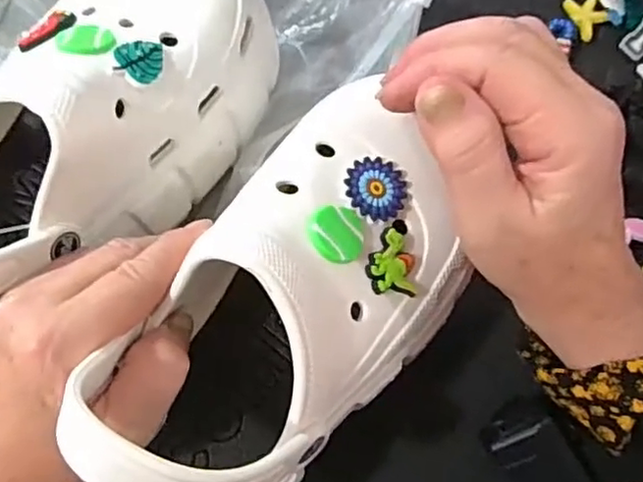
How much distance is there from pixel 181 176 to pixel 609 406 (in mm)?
213

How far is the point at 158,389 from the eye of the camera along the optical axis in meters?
0.228

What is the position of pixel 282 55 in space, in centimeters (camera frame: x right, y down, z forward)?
(-2.3, -9.7, 36.2)

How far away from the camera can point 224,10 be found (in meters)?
0.303

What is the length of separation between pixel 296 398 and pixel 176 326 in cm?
5.7

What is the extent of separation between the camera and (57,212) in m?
0.261

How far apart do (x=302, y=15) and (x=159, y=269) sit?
199mm

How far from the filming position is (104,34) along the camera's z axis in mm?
276

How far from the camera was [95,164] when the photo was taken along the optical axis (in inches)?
10.60

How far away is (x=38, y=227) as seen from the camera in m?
0.255

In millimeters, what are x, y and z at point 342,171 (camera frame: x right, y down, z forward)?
(7, -26, 265)

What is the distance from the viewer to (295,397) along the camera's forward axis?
0.229m

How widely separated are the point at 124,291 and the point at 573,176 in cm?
15.8

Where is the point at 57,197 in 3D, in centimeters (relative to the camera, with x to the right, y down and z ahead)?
(-10.9, -1.6, 25.7)

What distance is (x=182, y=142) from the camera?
0.304 meters

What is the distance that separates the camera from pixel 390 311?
26.0 centimetres

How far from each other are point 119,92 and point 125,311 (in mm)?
98

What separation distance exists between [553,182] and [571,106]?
2.4 centimetres
